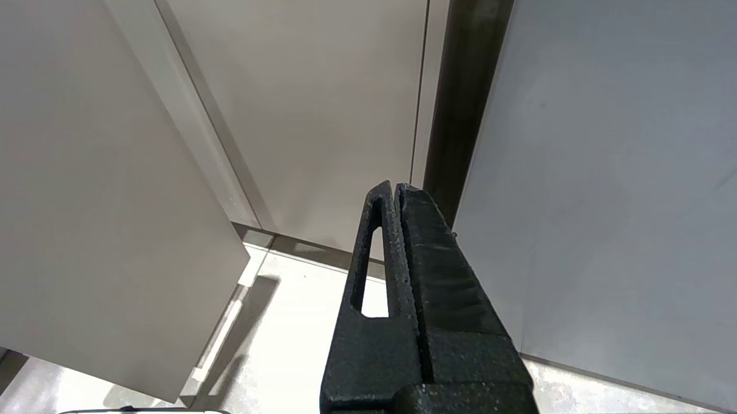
Checking: how far is pixel (149, 230) from my camera right now? -> 20.1in
In this image, is pixel (533, 20) over 6in away from the camera? Write 1 for yes and 0 for no. -> 1
At what distance from the camera does pixel (346, 105) appear? -> 18.7in
What distance separates pixel (100, 363) from the camera? -> 19.0in
What is the depth separation between pixel (148, 270) and pixel (334, 220), the farther of the two? -> 7.1in
Camera distance of pixel (643, 399)? -> 27.5in
Estimate how far pixel (100, 363) lies from pixel (149, 230) in the physical scene. -> 6.9in
